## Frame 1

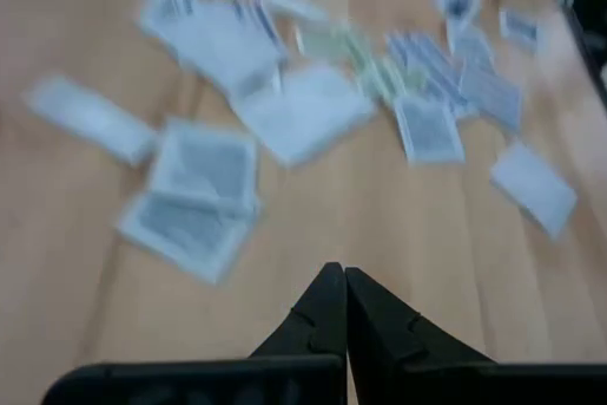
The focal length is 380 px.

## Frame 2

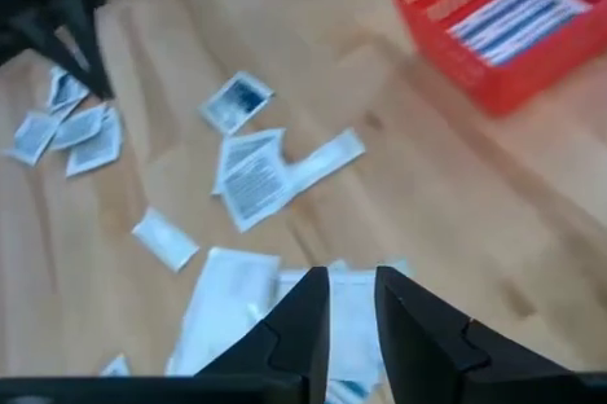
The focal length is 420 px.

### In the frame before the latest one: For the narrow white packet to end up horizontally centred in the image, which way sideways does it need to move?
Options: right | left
right

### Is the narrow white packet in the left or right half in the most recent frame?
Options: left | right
left

